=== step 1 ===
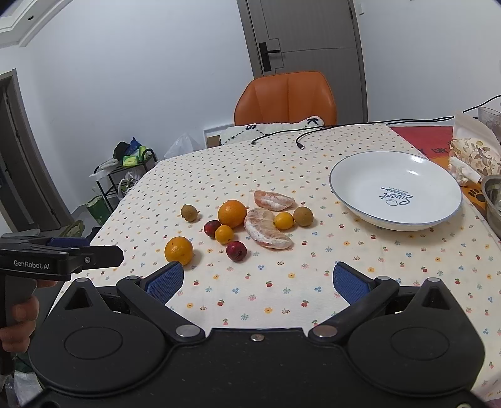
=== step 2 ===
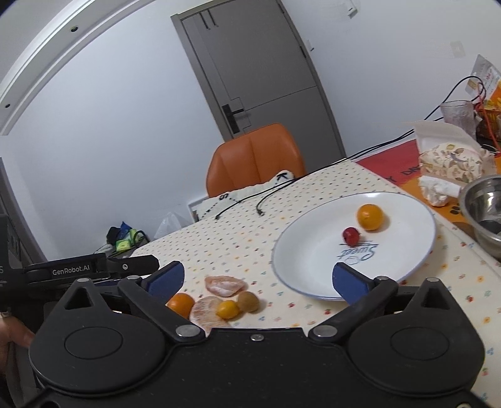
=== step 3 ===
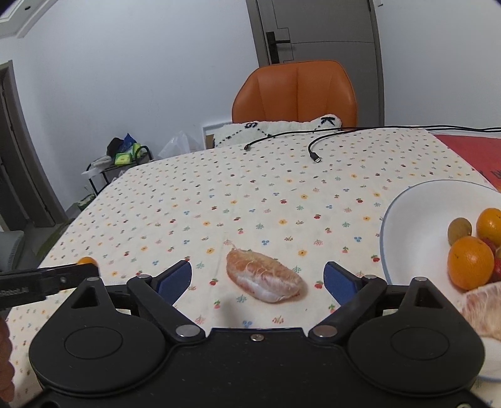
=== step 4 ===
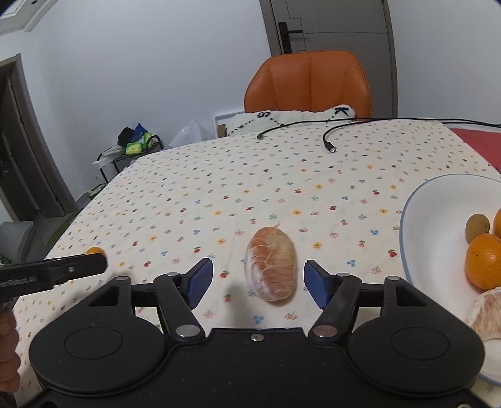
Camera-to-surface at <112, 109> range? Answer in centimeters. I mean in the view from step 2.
It's 157.5 centimetres away.
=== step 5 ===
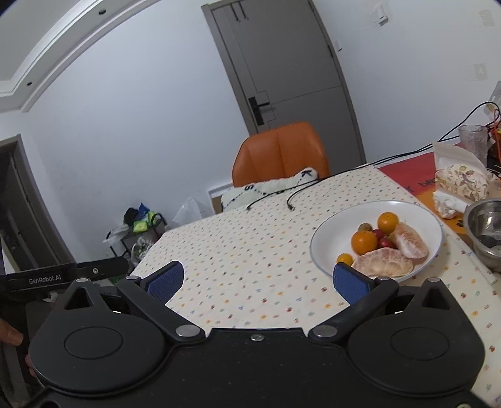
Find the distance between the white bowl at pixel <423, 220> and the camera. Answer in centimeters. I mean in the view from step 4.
15.4 centimetres or so.
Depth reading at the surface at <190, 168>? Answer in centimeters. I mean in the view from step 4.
Approximately 38.7 centimetres.
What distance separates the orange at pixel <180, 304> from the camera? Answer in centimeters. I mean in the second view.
28.1 centimetres or so.
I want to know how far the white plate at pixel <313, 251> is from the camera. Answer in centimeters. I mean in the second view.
Approximately 31.8 centimetres.
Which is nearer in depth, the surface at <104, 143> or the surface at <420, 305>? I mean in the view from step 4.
That would be the surface at <420, 305>.
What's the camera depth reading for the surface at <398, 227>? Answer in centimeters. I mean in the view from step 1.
22.9 centimetres.
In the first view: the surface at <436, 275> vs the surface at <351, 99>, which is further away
It would be the surface at <351, 99>.
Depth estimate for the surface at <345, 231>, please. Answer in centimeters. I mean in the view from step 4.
The depth is 20.1 centimetres.
